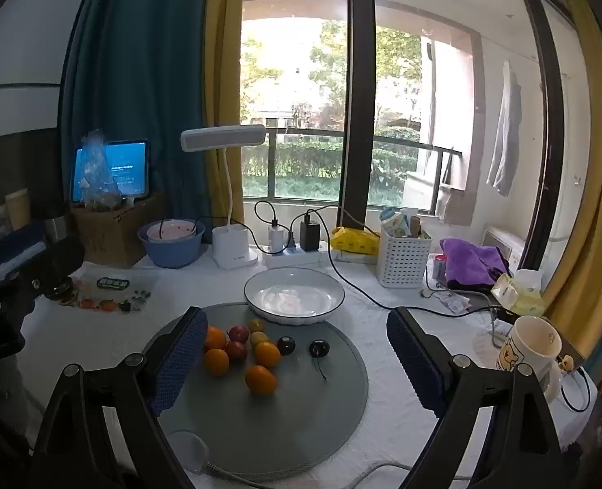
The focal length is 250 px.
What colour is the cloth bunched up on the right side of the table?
The bunched-up cloth is purple.
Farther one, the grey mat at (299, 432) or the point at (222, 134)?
point at (222, 134)
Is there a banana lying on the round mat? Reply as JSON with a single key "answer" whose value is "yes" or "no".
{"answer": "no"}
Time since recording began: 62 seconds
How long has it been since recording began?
62 seconds
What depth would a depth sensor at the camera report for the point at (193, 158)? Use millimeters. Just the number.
553
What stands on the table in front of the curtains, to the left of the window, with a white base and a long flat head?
A desk lamp
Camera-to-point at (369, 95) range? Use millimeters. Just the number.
562
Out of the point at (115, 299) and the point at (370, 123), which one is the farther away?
point at (370, 123)
